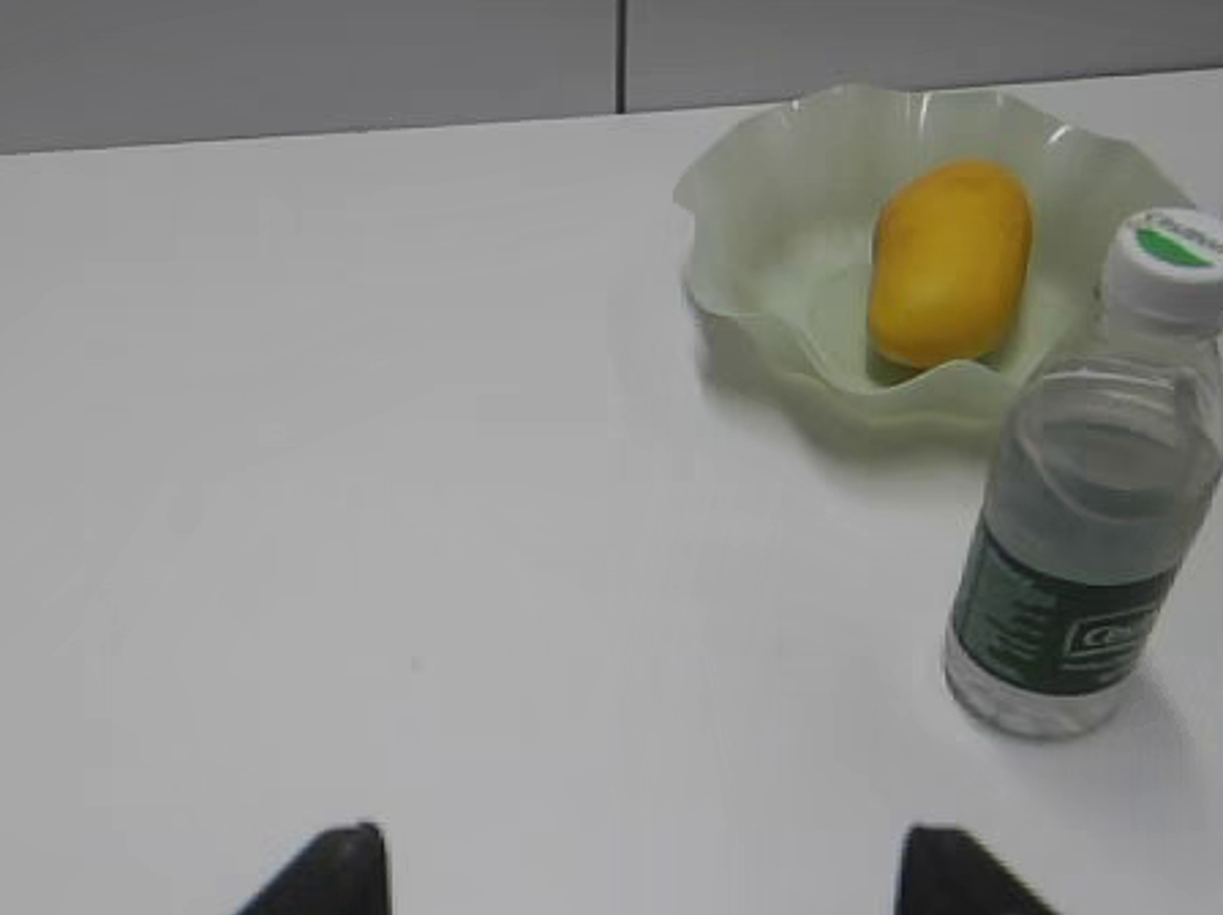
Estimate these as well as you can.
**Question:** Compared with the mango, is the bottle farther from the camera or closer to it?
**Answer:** closer

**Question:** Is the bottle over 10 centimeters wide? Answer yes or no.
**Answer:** no

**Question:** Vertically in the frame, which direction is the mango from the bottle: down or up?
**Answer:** up

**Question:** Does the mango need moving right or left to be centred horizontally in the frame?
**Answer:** left

